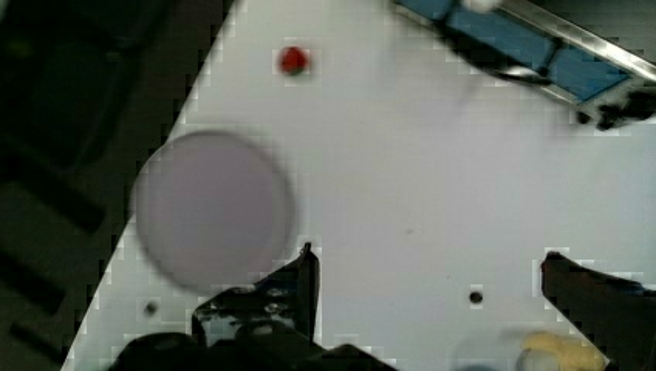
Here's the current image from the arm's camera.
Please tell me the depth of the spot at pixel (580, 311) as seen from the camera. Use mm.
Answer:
147 mm
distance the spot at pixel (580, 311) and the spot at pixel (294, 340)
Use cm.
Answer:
9.7 cm
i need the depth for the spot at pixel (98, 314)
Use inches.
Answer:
20.7 in
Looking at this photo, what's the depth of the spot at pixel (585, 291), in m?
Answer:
0.144 m
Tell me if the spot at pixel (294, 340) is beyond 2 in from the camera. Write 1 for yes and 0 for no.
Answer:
1
